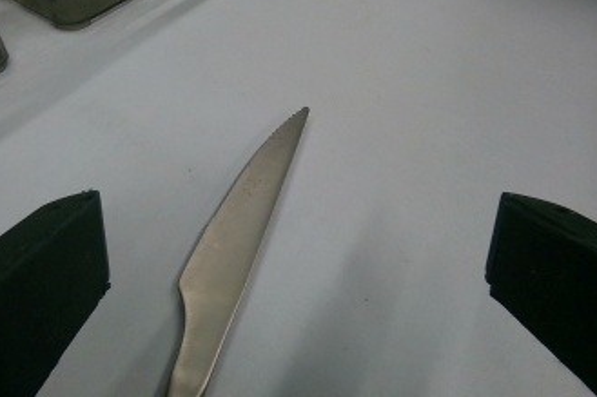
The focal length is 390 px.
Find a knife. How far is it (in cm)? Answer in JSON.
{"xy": [240, 242], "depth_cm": 13.6}
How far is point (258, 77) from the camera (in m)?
0.20
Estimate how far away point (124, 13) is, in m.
0.21
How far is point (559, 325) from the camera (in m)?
0.07
